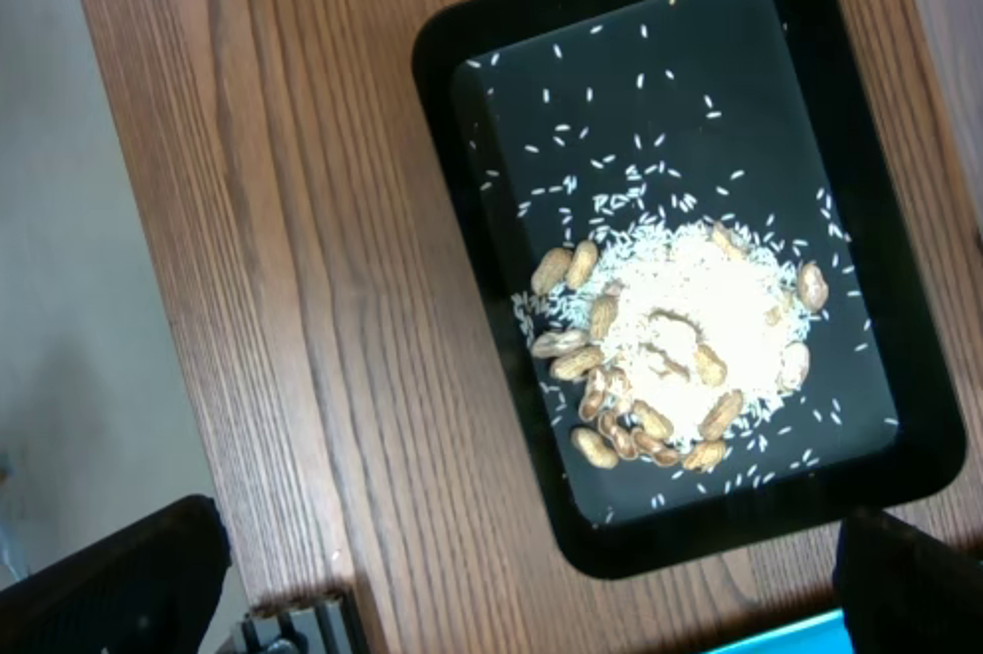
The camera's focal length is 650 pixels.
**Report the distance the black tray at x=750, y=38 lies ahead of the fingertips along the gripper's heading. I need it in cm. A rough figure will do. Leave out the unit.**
27

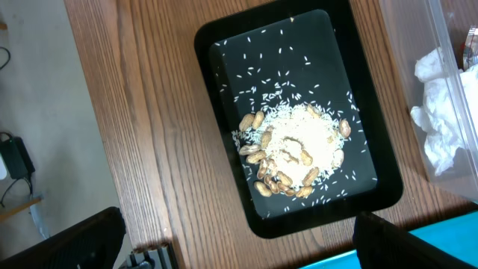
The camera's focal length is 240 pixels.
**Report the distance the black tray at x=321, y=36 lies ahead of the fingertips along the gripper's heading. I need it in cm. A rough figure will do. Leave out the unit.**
27

